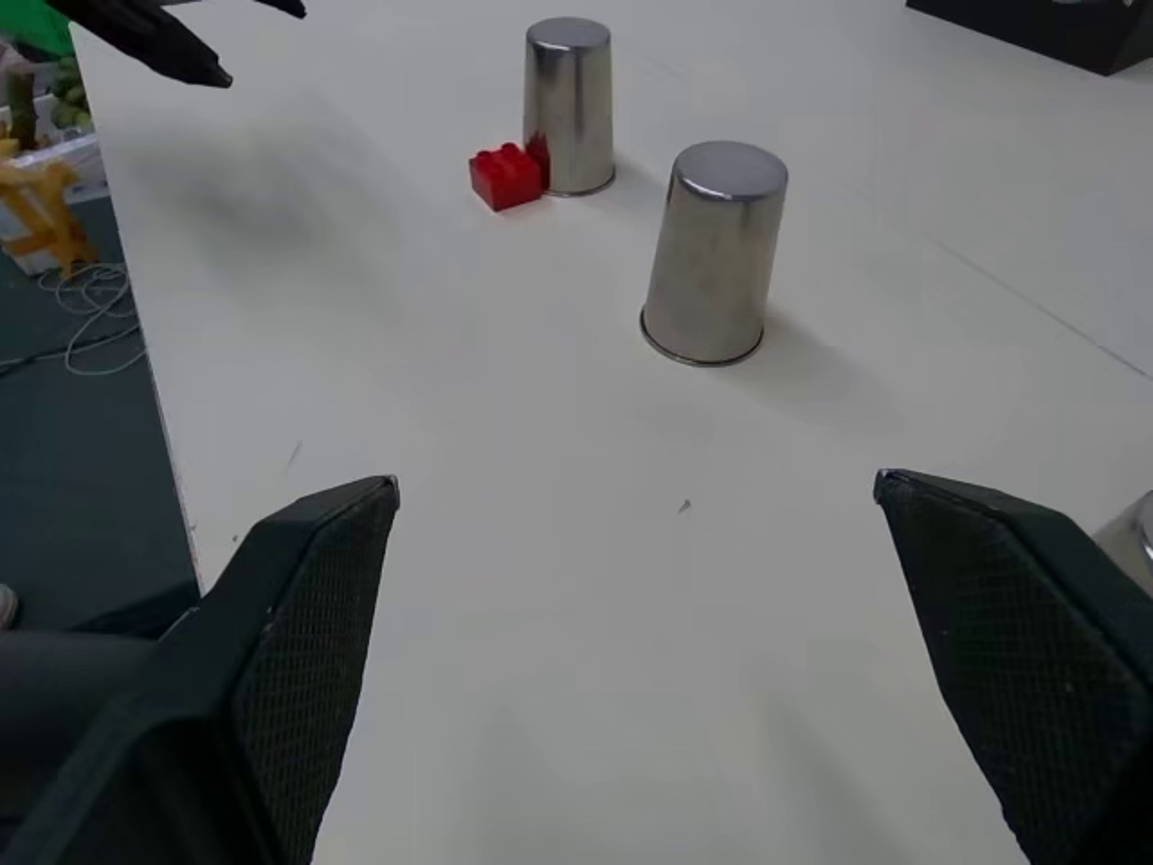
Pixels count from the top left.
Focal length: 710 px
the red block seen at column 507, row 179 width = 4 cm.
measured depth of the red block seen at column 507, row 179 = 39 cm.
